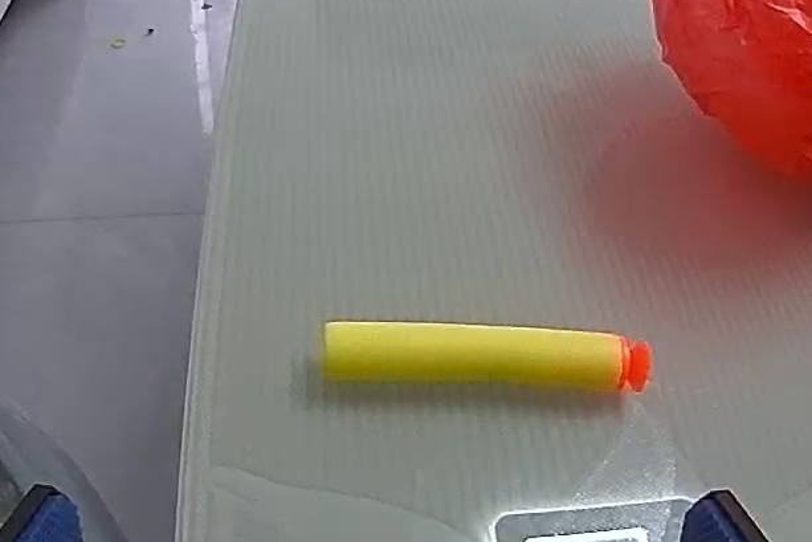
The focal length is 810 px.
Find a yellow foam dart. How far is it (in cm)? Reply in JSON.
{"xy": [355, 347], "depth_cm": 16.5}
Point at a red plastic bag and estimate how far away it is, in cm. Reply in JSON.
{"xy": [782, 36], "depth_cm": 16.7}
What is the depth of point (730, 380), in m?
0.178
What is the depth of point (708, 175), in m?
0.229
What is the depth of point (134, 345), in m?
1.067
